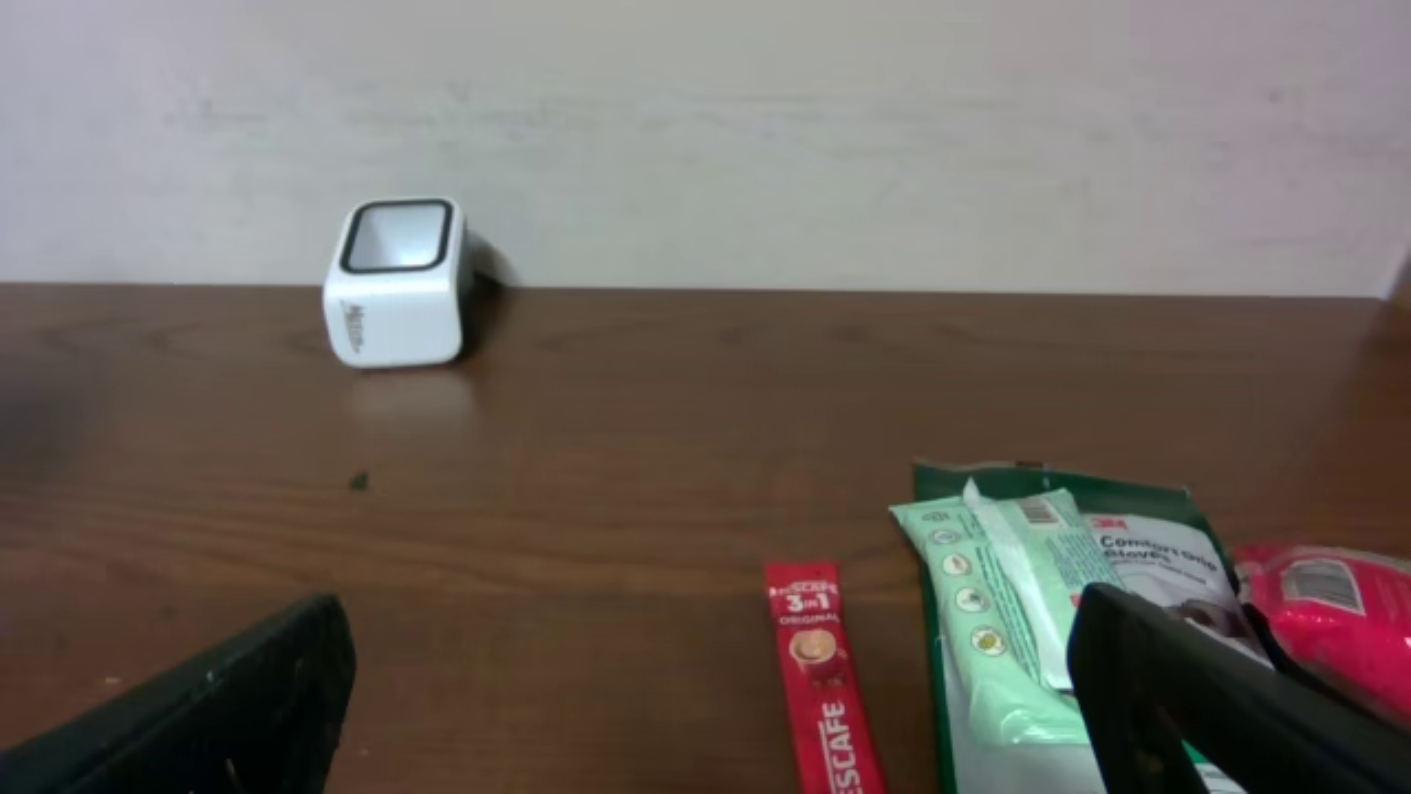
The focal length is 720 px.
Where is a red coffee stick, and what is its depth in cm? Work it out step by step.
Pixel: (834, 757)
Opposite edges: (785, 685), (853, 674)
Size in pixels = √((853 − 785)² + (685 − 674)²) = 69 px
Real size ≈ 2.6 cm
Depth = focal length × real size / size in pixels = 720 × 2.6 / 69 = 27.1 cm
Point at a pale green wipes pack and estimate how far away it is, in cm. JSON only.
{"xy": [1021, 713], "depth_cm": 24.5}
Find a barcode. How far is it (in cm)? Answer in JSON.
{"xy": [1319, 581], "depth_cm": 26.4}
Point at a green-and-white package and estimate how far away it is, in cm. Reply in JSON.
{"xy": [1054, 563], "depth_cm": 29.0}
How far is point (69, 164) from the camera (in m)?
0.581
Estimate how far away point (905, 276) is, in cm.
59.9
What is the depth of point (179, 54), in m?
0.531
